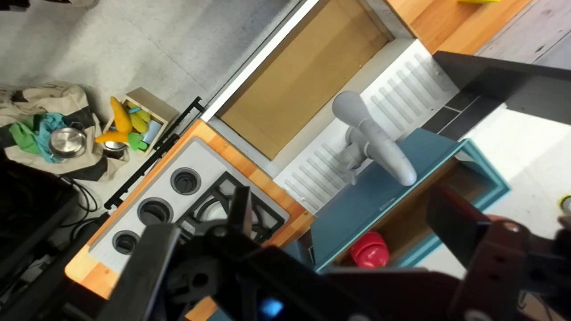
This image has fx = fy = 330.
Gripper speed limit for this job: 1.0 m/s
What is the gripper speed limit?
The gripper speed limit is 1.0 m/s.
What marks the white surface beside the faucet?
Rows of parallel grooves
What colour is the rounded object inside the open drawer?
Red
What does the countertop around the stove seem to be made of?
The countertop seems to be made of wood.
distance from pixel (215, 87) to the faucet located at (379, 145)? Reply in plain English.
Looks like 819 mm.
